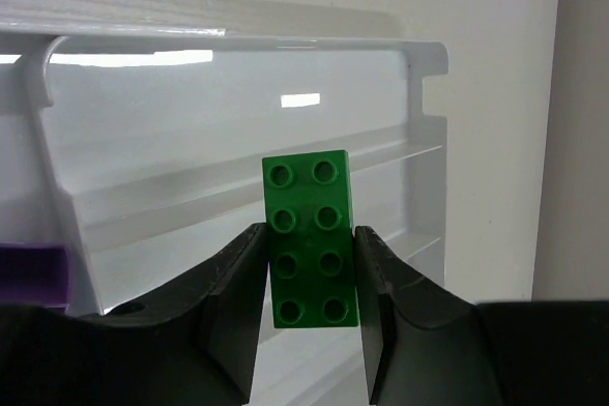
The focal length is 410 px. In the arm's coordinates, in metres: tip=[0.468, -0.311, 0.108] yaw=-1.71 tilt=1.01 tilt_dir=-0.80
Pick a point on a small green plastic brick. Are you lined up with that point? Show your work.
Small green plastic brick: pixel (309, 240)
Spot straight below the gripper: (317, 233)
Offset right in the picture: about -0.006 m
Offset up in the picture: about -0.001 m
Picture right, in the arm's axes = (cos(yaw), sin(yaw)) = (cos(-1.71), sin(-1.71)) = (-0.139, -0.990)
Picture up, in the arm's axes = (-sin(yaw), cos(yaw)) = (0.990, -0.139)
Move = offset right * picture right + offset up * picture up = -0.006 * (-0.139, -0.990) + (-0.001) * (0.990, -0.139) = (0.000, 0.006) m
Target = tip + move = (0.468, -0.311) + (0.000, 0.006) = (0.468, -0.305) m
Length of the move = sqrt(0.000^2 + 0.006^2) = 0.006 m
Lined up (within 0.02 m)? 0.006 < 0.02, so yes
